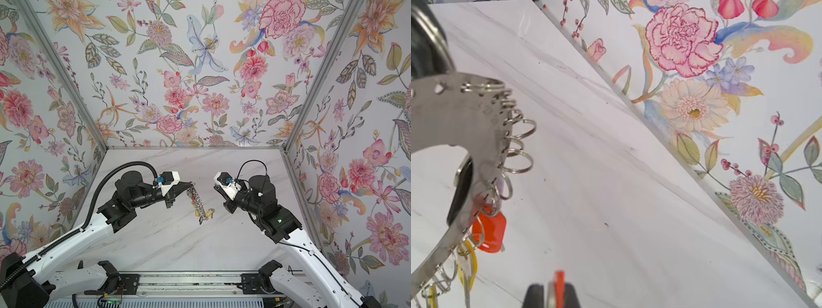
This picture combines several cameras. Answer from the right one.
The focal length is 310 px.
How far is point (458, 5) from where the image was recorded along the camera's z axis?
656mm

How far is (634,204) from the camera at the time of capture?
0.552 meters

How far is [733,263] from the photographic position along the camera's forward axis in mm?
581

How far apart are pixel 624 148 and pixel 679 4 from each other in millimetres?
287

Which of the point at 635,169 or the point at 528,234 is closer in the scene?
the point at 528,234

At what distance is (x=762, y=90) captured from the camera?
1.957ft

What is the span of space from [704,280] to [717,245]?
0.247 feet

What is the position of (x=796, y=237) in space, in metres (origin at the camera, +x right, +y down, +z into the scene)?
(0.298, 0.130, 0.639)

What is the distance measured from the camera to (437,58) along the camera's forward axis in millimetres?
77

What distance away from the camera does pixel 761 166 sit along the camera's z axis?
63.6cm

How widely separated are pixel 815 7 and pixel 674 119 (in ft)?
0.946

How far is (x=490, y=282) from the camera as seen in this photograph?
1.219 feet

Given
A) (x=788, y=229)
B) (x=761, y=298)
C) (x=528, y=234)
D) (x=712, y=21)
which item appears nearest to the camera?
(x=528, y=234)

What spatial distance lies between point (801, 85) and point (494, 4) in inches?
26.06

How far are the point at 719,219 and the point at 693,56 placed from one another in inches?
11.46

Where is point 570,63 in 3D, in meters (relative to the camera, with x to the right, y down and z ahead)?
(-0.112, -0.200, 0.714)

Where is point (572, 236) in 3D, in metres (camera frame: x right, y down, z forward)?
(-0.068, 0.111, 0.463)

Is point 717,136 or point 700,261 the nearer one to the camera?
point 700,261

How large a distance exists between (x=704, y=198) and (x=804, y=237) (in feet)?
0.538

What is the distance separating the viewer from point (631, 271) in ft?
1.562

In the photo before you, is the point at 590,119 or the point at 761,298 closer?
the point at 761,298

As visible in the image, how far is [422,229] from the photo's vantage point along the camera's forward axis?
14.19 inches

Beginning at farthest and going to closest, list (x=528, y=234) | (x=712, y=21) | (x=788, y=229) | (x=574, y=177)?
1. (x=788, y=229)
2. (x=712, y=21)
3. (x=574, y=177)
4. (x=528, y=234)
